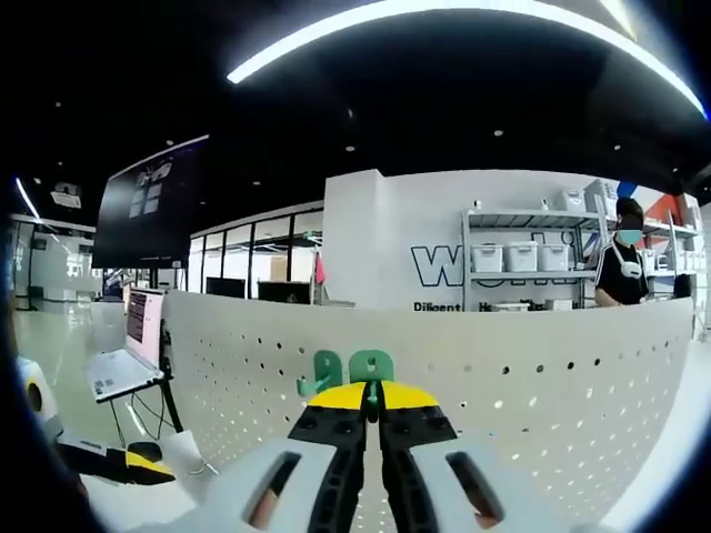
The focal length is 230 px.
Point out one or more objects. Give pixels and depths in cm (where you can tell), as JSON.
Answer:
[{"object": "green hook", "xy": [361, 369], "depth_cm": 12.2}, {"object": "person", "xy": [623, 267]}, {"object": "laptop", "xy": [129, 354]}, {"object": "pegboard", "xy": [533, 389], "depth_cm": 11.5}]

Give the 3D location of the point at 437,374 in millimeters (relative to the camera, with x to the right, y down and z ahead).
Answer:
(46, 68, 142)

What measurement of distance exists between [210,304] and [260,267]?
4256 millimetres

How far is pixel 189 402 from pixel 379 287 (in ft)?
8.062

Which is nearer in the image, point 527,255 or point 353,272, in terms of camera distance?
point 527,255

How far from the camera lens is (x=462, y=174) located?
8.051 ft

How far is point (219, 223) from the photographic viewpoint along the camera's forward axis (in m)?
4.377

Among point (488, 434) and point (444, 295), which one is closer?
point (488, 434)

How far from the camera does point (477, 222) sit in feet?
6.995

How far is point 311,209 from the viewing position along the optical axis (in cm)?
362.3

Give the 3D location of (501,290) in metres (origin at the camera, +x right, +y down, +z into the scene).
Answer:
(1.397, 0.187, 2.179)

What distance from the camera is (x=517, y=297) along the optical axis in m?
2.112

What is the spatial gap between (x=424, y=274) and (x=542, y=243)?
1464 mm

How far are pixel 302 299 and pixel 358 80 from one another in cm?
272.7

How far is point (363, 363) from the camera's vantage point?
4.85 inches

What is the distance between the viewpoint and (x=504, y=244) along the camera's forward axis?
1824 millimetres

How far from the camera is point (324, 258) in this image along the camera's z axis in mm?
2832

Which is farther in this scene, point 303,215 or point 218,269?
point 218,269
